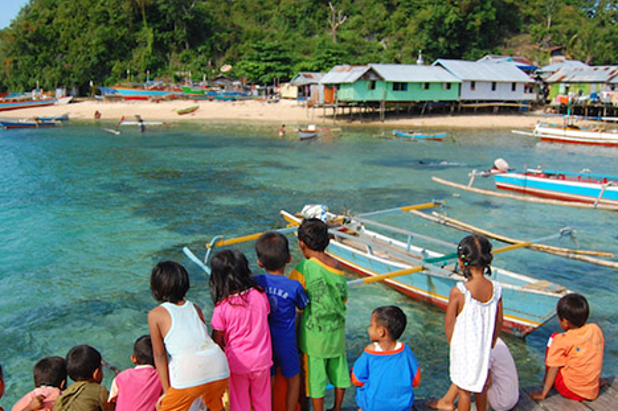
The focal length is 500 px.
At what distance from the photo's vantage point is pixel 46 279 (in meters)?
11.4

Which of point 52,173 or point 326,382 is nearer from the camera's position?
point 326,382

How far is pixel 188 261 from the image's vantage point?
12.9 meters

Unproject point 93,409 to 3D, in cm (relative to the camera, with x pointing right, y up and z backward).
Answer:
(-169, -160, -385)

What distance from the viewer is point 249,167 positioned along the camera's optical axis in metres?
26.8

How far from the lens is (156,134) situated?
41.7 meters

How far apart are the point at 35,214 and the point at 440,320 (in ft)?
47.4

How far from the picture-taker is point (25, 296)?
1046cm

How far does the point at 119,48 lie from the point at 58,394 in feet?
246

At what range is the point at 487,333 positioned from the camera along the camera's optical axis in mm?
4067

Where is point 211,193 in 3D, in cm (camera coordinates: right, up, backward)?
(-403, 49, -2050)

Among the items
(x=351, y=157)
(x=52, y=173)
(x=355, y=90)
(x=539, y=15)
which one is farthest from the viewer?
(x=539, y=15)

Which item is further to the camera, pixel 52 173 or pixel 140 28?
pixel 140 28

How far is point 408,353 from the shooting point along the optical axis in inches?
173

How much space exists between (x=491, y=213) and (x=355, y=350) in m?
11.1

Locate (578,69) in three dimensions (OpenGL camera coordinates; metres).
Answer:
(28.14, 14.24, -54.20)

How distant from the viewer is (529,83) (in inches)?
2098

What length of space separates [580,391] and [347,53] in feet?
195

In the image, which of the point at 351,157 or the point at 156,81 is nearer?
the point at 351,157

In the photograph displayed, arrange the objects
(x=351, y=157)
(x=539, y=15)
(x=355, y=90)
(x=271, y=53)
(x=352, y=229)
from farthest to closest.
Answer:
(x=539, y=15) > (x=271, y=53) > (x=355, y=90) > (x=351, y=157) > (x=352, y=229)

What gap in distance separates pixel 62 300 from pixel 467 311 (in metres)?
9.05

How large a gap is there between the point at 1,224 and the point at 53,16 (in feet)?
238

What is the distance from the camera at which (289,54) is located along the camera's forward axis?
63.4 metres
